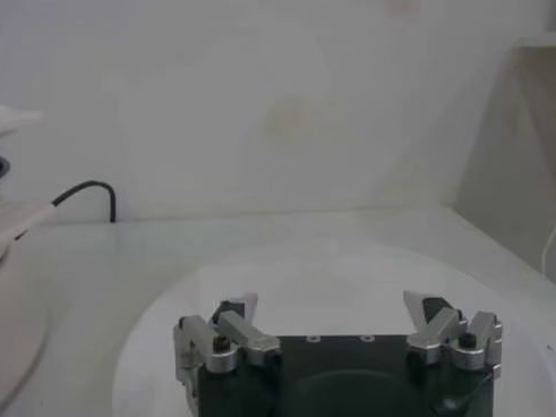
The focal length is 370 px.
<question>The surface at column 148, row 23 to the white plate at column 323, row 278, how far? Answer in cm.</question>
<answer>about 38.9 centimetres</answer>
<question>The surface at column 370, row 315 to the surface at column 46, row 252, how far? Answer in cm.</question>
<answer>about 40.3 centimetres</answer>
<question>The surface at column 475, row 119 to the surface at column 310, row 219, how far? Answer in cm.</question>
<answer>about 30.9 centimetres</answer>
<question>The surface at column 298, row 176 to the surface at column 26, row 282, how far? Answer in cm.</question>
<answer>about 37.1 centimetres</answer>
